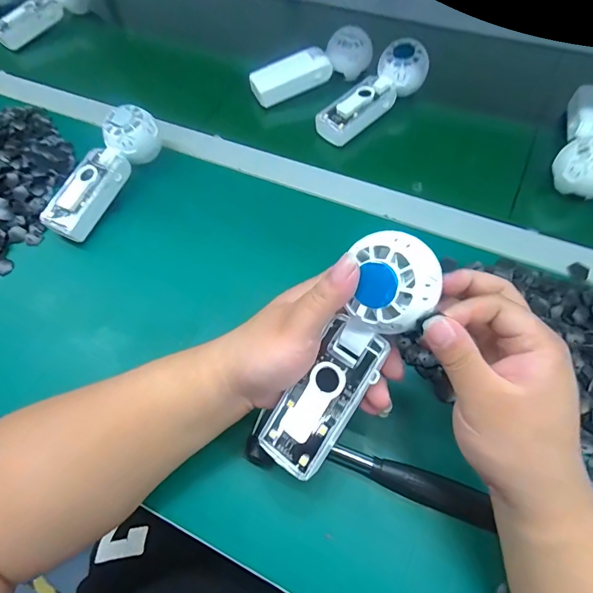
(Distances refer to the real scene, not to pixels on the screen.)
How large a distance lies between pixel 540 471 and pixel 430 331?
9.2 centimetres

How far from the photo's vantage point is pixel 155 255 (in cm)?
50.3

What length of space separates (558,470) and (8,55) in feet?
2.812

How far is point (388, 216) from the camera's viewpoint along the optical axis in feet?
1.397

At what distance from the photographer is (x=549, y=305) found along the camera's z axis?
0.350m

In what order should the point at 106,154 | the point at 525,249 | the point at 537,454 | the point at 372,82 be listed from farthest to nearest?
the point at 372,82 > the point at 106,154 > the point at 525,249 > the point at 537,454

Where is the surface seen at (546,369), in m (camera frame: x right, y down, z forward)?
(0.136, 0.040, 0.208)

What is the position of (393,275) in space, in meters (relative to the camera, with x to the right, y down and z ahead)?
(0.056, -0.012, 0.222)

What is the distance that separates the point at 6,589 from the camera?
0.270m

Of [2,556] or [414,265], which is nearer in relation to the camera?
[414,265]

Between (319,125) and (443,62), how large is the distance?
25.8 cm

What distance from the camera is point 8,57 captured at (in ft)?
1.983

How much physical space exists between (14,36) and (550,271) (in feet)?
2.699

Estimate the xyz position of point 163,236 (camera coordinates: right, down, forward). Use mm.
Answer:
(-173, -78, 499)

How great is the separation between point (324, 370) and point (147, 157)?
351 millimetres

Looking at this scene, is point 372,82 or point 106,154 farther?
point 372,82

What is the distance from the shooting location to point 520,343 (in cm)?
22.4

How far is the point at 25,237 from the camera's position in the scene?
1.424 ft

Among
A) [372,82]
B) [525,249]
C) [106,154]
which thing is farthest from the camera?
[372,82]

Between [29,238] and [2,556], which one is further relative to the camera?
[29,238]

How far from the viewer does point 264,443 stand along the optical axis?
0.271 m

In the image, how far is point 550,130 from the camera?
1.579 ft

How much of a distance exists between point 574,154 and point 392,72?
23.4cm
